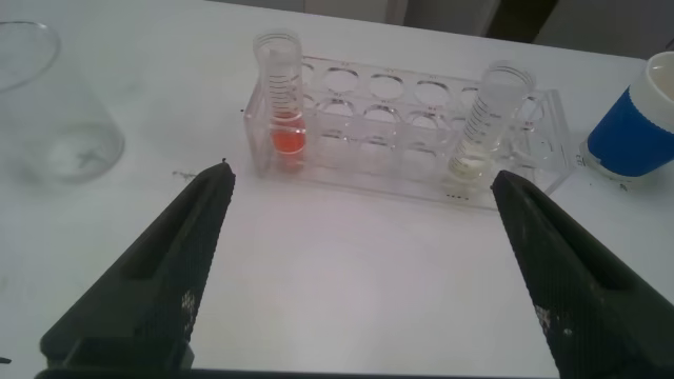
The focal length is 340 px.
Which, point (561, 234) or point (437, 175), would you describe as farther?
point (437, 175)

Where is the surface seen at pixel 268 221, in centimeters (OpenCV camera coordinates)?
(-5.4, 2.3, 27.7)

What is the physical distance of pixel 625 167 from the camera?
300 mm

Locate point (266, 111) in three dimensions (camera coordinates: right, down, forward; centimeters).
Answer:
(-5.1, -6.2, 25.9)

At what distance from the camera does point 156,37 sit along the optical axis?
1.245ft

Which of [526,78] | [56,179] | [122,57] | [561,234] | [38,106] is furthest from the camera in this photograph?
[122,57]

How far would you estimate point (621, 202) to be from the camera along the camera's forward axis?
0.992 ft

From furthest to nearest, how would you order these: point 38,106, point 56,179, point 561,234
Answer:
point 56,179, point 38,106, point 561,234

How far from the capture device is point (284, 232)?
27.3 cm

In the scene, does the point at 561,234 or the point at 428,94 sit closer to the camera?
the point at 561,234

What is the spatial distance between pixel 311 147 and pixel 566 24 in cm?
139.4

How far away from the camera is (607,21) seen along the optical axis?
1168mm

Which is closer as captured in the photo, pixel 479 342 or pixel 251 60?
pixel 479 342

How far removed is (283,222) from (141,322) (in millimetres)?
211

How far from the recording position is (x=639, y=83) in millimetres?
263

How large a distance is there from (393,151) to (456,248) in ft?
0.306

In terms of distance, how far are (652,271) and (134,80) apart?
499 millimetres

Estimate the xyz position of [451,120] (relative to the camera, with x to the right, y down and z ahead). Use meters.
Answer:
(0.089, -0.055, 0.260)

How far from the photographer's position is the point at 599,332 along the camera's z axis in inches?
2.84

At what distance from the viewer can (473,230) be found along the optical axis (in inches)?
11.09

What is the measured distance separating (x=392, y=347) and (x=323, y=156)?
15.9cm

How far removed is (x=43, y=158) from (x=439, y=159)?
30.8 centimetres

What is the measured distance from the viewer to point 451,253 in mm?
271
